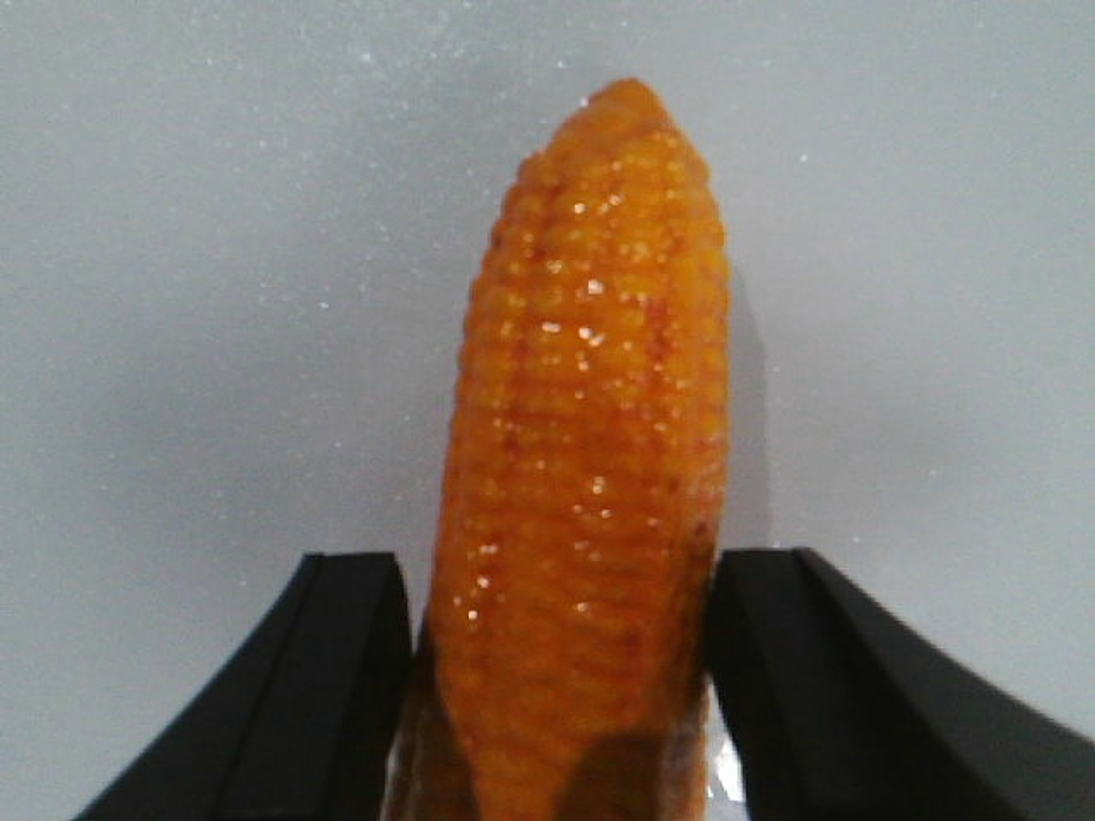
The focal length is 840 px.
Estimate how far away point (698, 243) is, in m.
0.11
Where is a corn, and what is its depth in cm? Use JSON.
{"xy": [565, 708], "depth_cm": 10.0}
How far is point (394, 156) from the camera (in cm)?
14.8
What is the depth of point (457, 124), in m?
0.15
